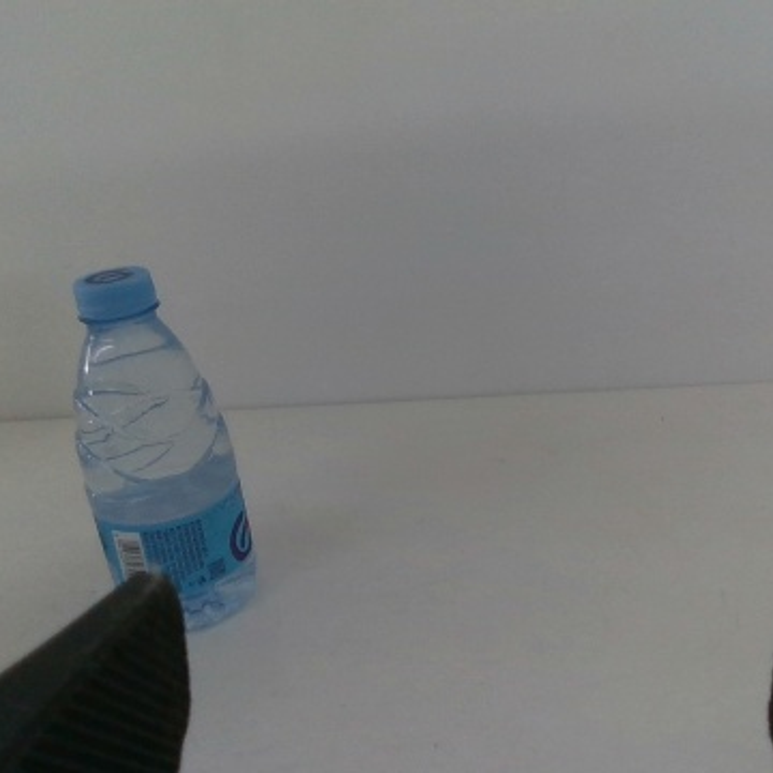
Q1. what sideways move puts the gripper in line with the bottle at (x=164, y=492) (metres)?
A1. 0.120m to the left

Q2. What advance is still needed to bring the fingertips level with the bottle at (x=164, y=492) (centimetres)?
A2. 27.1cm

